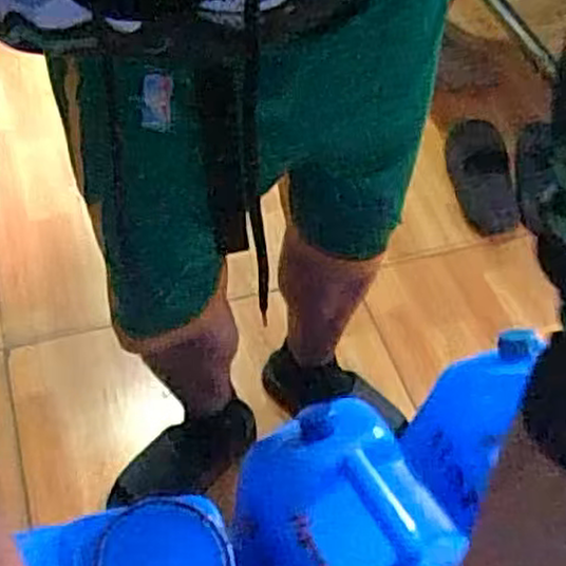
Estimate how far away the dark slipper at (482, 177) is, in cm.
150.3
